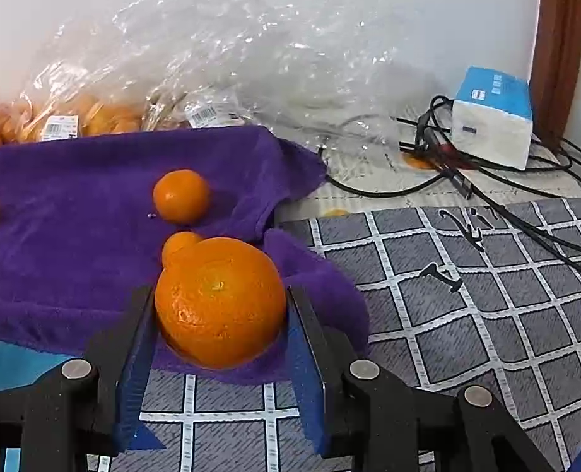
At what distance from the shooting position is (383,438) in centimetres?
6.4

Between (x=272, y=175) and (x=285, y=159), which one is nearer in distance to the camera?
(x=272, y=175)

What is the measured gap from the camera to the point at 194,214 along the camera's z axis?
0.275 meters

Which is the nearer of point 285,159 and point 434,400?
point 434,400

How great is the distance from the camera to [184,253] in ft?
0.367

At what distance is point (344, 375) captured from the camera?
81mm

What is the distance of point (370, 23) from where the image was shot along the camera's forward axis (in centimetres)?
33.0

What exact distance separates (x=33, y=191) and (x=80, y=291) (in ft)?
0.502

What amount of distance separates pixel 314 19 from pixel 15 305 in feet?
1.162

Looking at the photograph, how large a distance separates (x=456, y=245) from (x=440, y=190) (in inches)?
2.78

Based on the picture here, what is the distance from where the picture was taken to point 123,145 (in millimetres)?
329

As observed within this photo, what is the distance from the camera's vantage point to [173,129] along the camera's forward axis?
1.151ft

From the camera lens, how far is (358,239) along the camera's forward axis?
0.279 m

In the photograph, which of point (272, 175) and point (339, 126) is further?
point (339, 126)

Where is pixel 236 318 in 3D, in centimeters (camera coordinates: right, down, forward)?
(-1.4, 2.2, 10.2)

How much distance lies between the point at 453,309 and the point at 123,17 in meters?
0.429

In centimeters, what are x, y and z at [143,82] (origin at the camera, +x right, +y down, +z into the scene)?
(-16.2, -17.2, 39.1)
